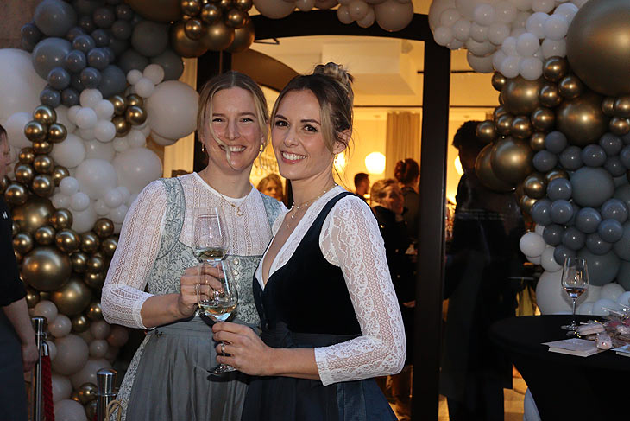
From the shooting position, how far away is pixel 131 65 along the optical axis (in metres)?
4.04

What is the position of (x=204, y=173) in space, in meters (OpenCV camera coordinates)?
(-0.38, -0.13, 2.31)

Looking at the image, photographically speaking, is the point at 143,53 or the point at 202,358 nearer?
the point at 202,358

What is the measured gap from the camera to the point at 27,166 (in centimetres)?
369

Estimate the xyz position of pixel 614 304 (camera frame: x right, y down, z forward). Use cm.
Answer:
(145, 46, 328)

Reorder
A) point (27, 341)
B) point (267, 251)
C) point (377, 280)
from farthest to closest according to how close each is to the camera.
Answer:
point (27, 341), point (267, 251), point (377, 280)

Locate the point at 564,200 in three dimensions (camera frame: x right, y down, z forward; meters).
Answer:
(1.25, -0.05, 3.36)

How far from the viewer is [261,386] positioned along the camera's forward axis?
1705 mm

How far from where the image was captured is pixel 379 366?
1.51m

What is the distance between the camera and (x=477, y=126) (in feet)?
13.3

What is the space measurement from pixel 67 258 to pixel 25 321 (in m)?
0.81

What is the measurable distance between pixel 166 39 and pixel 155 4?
26 centimetres

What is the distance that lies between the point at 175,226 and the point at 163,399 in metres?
0.53

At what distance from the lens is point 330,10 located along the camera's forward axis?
4.57m

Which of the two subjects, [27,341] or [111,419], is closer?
[111,419]

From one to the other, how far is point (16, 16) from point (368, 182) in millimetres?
3245

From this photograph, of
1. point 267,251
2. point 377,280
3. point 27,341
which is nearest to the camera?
point 377,280

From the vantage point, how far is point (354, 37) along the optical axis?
4625 mm

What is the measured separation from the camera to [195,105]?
13.6ft

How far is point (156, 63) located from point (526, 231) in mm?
2554

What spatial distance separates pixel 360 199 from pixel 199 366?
80 cm

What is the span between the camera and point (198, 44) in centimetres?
410

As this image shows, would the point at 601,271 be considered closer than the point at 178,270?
No
